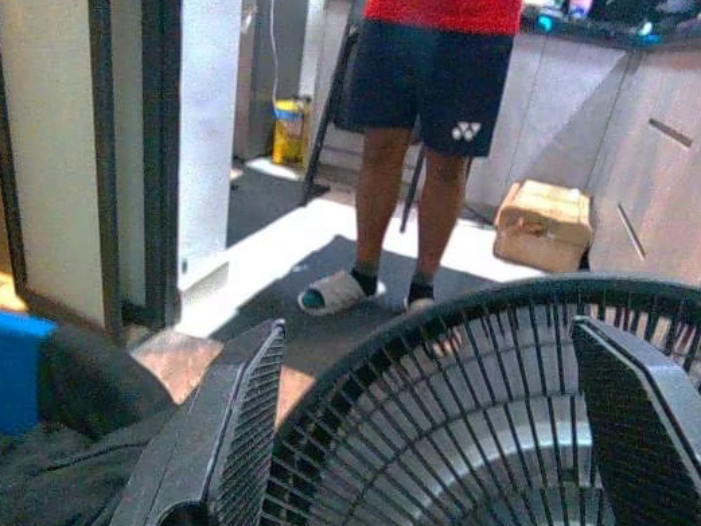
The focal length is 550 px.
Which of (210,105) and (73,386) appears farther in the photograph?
(210,105)

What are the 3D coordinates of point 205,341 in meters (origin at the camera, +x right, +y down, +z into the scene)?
(-0.310, 0.168, 1.170)

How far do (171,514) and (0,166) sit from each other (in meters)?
1.22

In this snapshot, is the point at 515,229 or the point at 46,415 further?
the point at 515,229

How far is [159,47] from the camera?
971 millimetres

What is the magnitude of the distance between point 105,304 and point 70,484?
0.91m

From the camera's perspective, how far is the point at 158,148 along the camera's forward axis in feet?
3.39

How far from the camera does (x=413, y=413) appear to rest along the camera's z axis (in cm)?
22.5

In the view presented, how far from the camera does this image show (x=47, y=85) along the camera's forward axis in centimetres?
96.2

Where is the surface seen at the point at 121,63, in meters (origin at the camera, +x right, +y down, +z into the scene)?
(-0.403, -0.351, 0.971)

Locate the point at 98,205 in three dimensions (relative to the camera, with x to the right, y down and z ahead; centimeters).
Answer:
(-44.5, -10.2, 97.4)

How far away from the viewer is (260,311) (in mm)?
1305

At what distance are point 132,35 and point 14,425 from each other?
0.82m

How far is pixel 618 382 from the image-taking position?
0.295ft

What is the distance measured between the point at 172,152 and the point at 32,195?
28.5 cm

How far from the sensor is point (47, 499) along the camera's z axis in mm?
210

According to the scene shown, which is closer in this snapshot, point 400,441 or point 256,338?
point 256,338

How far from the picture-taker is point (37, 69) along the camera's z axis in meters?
0.96

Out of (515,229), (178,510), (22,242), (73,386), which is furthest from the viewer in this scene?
(515,229)

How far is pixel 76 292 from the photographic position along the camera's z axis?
3.575ft

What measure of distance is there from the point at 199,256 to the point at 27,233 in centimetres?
33.7

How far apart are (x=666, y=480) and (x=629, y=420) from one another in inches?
0.51

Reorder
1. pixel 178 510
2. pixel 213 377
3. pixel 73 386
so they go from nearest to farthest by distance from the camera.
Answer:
pixel 178 510 < pixel 213 377 < pixel 73 386
